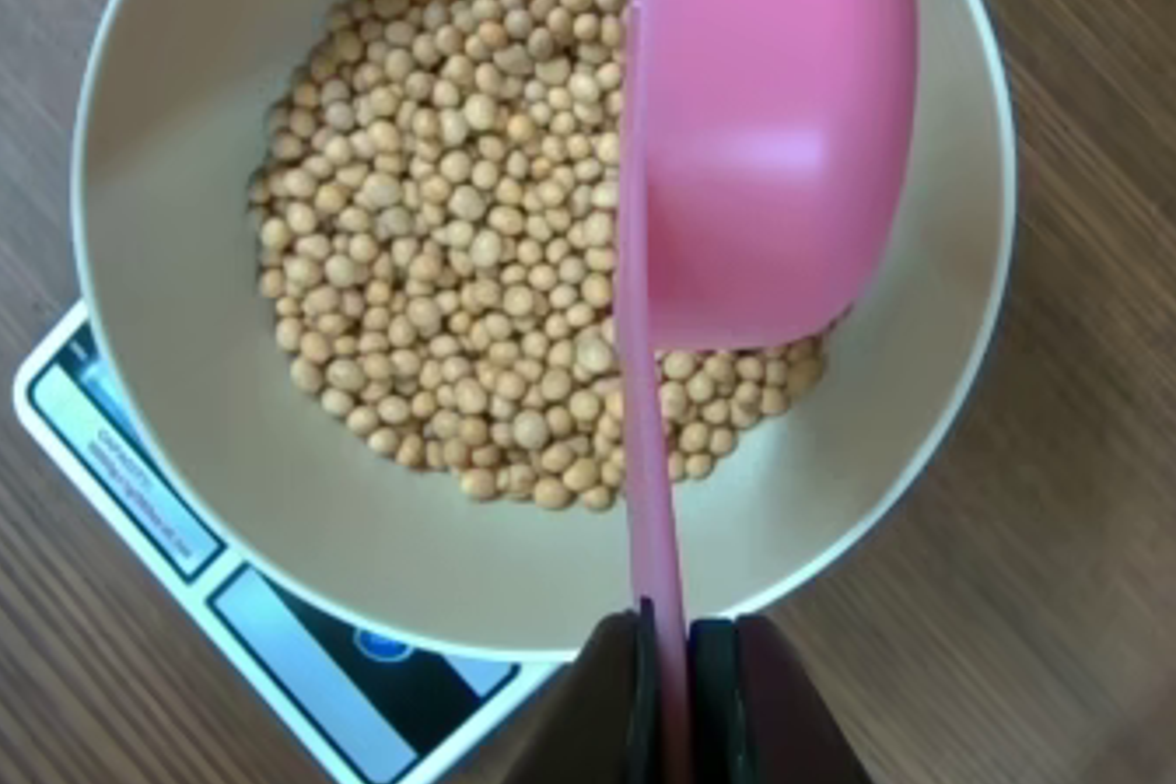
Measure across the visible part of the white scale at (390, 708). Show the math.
True size ≈ 14.9 cm
Edge pixels: (14, 398), (472, 744)
Apparent size = √((472 − 14)² + (744 − 398)²) = 574 px
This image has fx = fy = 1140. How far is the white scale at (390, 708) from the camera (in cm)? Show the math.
Depth = focal length × true size / apparent size = 1140 × 14.9 / 574 = 29.6 cm
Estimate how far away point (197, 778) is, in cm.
30.4
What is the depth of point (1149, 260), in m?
0.291
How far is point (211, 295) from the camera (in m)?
0.229
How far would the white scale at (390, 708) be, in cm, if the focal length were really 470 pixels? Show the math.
Depth = focal length × true size / apparent size = 470 × 14.9 / 574 = 12.2 cm
